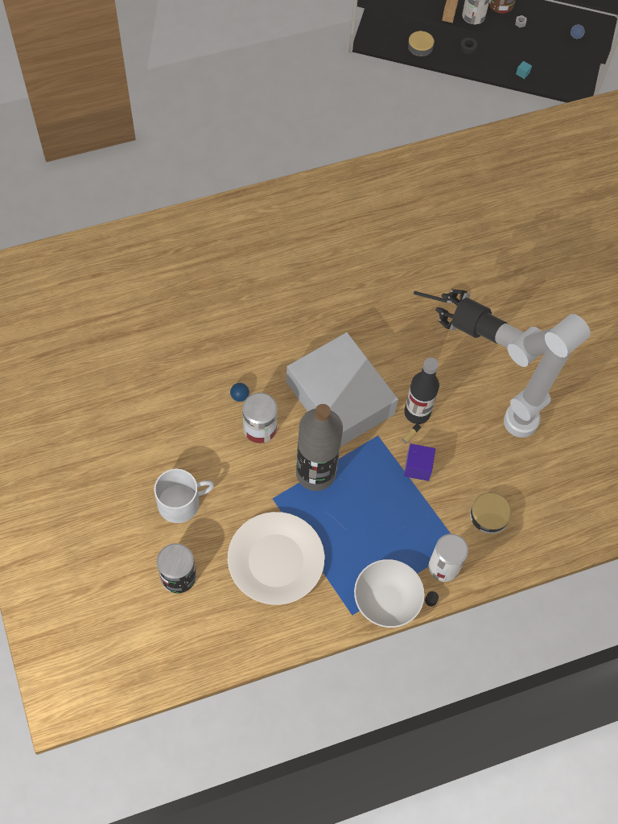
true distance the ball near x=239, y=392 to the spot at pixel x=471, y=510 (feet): 1.9
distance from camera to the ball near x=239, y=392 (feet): 8.5
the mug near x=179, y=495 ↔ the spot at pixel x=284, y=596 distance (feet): 1.1
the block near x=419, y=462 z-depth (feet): 8.2
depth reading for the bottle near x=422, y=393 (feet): 8.1
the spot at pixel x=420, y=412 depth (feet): 8.4
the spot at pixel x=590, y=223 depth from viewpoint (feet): 9.4
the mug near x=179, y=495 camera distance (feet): 8.2
